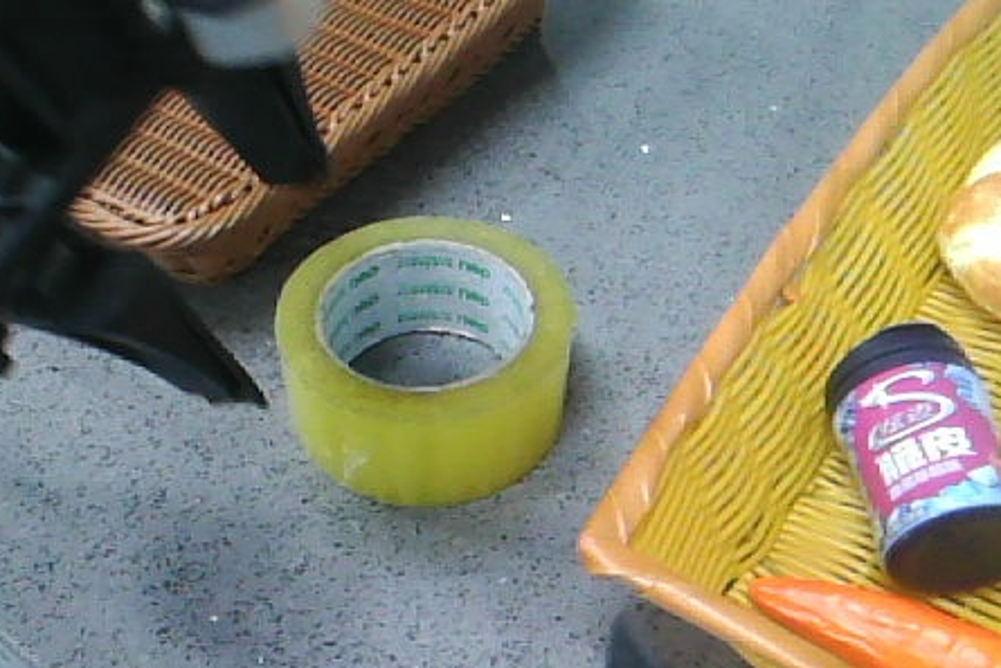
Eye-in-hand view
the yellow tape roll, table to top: 1.9 inches
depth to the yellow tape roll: 17.5 inches
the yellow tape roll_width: 4.0 inches
